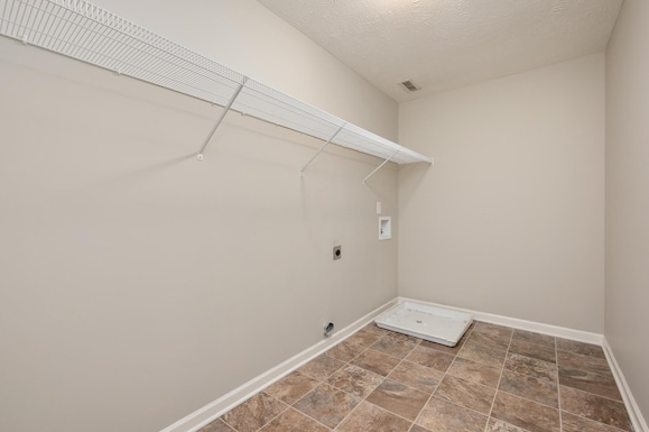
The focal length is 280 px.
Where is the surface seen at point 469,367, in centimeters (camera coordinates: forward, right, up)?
(215, 109, -115)

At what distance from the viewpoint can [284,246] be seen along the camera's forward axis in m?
2.04

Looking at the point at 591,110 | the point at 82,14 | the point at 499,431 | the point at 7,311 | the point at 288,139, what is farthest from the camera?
the point at 591,110

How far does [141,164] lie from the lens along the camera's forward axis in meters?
1.32

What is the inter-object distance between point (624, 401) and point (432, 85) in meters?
2.94

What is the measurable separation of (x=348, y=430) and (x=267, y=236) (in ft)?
3.99

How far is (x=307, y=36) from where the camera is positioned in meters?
2.25

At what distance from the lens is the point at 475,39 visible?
91.1 inches

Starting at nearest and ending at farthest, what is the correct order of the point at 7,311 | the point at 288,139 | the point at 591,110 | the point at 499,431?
the point at 7,311, the point at 499,431, the point at 288,139, the point at 591,110

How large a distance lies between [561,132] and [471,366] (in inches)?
88.2

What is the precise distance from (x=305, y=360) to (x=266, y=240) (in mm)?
1042

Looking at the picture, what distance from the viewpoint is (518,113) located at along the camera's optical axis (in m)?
2.87

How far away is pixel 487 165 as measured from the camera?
9.93 feet

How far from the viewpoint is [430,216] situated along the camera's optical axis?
3365 millimetres

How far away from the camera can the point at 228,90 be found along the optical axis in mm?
1434

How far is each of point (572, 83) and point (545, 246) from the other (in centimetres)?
149

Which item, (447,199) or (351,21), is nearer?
(351,21)

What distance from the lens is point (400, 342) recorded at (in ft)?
8.43

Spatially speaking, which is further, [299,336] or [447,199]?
[447,199]

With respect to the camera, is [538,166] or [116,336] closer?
[116,336]

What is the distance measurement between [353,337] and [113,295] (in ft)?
6.71

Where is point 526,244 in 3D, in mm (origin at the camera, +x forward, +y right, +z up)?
(2839, 1981, -281)

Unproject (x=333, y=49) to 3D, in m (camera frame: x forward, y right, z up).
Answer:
(2.44, 0.07, 1.40)
